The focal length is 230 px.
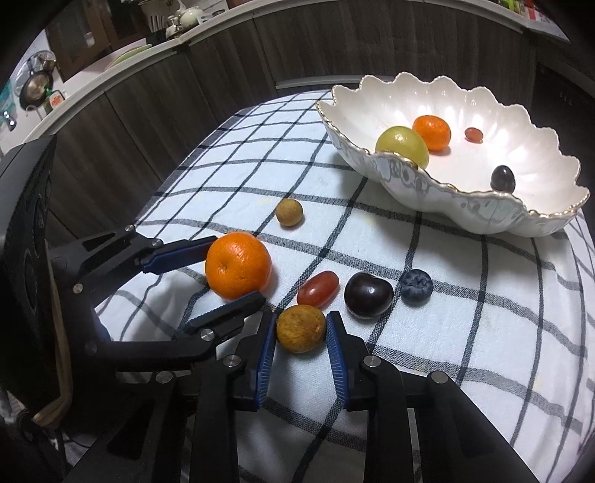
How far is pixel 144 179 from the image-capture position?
709mm

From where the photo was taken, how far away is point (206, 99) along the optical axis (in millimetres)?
855

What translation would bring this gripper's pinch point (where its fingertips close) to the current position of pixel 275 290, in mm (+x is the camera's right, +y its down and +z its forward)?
(-19, -13, 29)

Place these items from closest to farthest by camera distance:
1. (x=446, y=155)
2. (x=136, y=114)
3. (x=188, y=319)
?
1. (x=188, y=319)
2. (x=446, y=155)
3. (x=136, y=114)

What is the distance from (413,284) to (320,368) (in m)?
0.074

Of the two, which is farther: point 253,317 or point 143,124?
point 143,124

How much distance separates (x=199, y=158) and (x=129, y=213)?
61.7 centimetres

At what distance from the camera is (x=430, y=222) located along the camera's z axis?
0.530ft

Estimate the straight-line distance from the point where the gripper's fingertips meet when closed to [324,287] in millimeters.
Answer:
23

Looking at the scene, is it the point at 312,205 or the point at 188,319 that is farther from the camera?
the point at 312,205

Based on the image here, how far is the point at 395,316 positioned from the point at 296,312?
0.204ft

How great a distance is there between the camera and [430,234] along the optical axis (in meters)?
0.156

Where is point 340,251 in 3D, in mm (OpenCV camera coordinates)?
(29, -4, 166)

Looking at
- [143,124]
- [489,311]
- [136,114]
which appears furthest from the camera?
[143,124]

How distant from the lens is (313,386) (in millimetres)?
115

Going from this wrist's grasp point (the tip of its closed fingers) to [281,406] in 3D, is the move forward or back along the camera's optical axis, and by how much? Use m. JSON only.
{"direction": "back", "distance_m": 0.018}

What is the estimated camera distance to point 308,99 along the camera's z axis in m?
0.363

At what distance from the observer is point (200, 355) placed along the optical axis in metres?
0.091

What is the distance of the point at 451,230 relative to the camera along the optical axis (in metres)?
0.153

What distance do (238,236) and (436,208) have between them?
13.0 centimetres

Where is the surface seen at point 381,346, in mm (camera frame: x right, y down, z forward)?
(47, 53, 120)

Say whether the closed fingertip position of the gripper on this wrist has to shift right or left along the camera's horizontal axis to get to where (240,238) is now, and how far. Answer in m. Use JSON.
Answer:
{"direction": "left", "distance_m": 0.039}

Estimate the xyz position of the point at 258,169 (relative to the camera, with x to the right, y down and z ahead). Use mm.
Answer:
(-49, -100, 250)

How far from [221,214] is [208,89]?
1014 mm

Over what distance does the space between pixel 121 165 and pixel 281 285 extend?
2.776ft

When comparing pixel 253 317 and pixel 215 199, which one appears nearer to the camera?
pixel 253 317

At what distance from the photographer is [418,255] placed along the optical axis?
0.489 ft
